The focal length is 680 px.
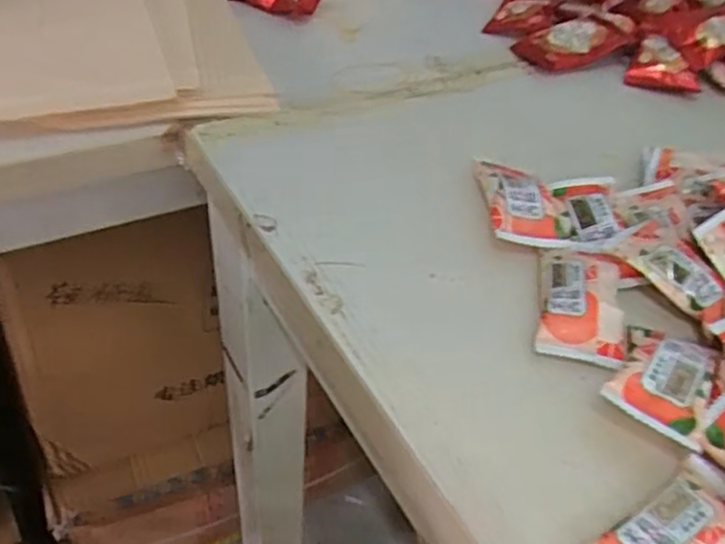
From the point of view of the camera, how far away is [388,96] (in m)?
0.459

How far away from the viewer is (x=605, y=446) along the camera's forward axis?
27.0cm

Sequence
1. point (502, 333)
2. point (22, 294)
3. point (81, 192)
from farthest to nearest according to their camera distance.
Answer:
1. point (22, 294)
2. point (81, 192)
3. point (502, 333)

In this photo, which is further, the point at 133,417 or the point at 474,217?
the point at 133,417

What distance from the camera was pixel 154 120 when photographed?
396mm

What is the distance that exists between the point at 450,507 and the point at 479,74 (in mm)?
345

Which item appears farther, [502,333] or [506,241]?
[506,241]

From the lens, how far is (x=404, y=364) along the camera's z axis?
11.50 inches

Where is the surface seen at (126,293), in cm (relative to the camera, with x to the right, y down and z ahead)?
(-20.5, 1.9, 58.9)

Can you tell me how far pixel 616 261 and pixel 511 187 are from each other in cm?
6.6

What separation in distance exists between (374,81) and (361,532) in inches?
28.36

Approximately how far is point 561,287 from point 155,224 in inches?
13.40

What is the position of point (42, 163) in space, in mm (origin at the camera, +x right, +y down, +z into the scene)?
(-179, -61, 380)

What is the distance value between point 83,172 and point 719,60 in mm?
455

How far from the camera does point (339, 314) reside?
0.305 m

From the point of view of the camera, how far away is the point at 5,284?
0.532 meters

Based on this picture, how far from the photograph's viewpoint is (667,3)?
1.832ft

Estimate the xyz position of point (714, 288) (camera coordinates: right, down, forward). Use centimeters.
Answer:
(16.3, 0.8, 31.4)

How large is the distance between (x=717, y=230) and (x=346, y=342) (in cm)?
18.6

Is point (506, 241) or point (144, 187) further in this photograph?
point (144, 187)

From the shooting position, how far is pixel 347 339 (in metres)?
0.298

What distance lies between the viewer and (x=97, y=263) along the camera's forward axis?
1.800 feet

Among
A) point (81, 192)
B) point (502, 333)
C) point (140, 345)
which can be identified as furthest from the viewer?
point (140, 345)
